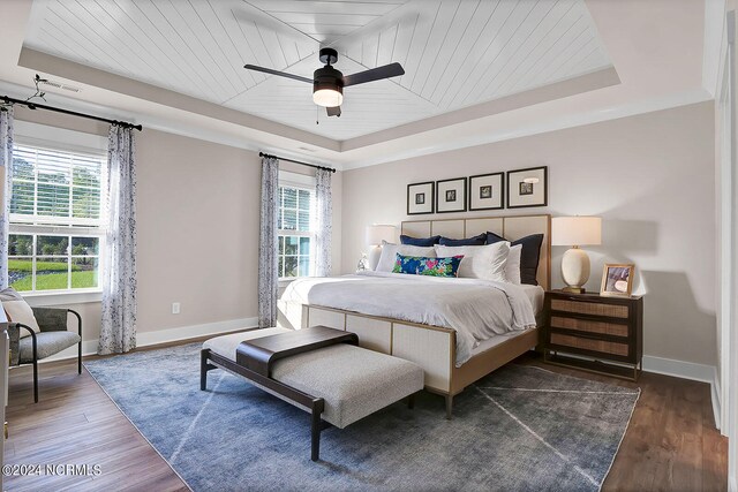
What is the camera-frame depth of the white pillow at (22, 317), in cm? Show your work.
Opposite edges: (17, 300), (35, 334)
True size across the view ≈ 30.0 cm
Size in pixels = √((35 - 17)² + (334 - 300)²) = 38 px
Focal length ≈ 370 px
Depth = focal length · true size / size in pixels = 370 · 30.0 / 38 = 292.1 cm
